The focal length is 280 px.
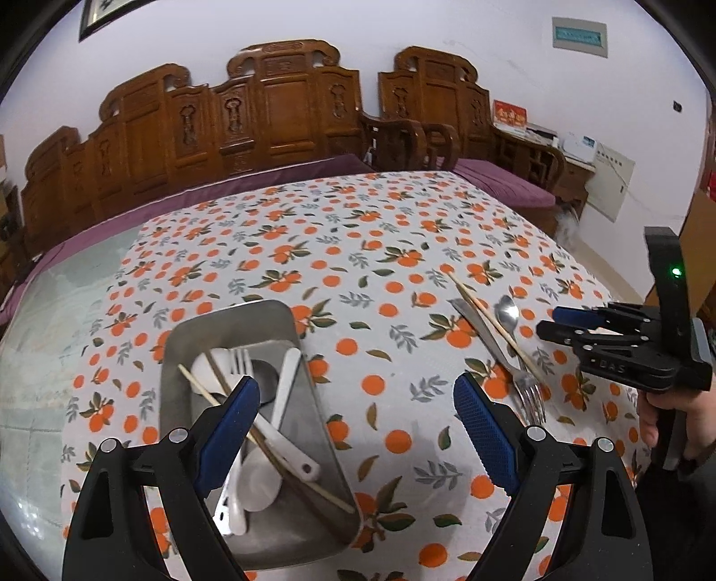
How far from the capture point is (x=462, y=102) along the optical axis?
1.146 m

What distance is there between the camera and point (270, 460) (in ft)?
0.565

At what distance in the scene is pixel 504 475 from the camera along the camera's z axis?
6.3 cm

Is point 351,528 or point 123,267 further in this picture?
point 123,267

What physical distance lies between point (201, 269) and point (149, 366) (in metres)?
0.174

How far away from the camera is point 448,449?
0.191m

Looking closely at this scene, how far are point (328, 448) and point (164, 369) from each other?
0.488 feet

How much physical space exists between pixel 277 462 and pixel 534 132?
2034mm

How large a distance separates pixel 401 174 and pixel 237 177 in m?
0.744

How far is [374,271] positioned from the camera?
13.85 inches

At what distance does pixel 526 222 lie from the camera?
1.633ft

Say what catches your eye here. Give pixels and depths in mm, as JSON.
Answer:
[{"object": "tray", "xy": [233, 322], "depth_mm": 237}]

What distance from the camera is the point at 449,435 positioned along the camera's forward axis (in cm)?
20.0

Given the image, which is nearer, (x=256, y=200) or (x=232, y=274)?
(x=232, y=274)

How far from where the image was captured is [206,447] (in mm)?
66

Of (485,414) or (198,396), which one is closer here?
(485,414)

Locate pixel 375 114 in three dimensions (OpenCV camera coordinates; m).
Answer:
(0.092, -0.956, 1.149)

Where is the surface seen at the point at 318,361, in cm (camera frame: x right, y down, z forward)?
(-3.7, 5.5, 25.5)
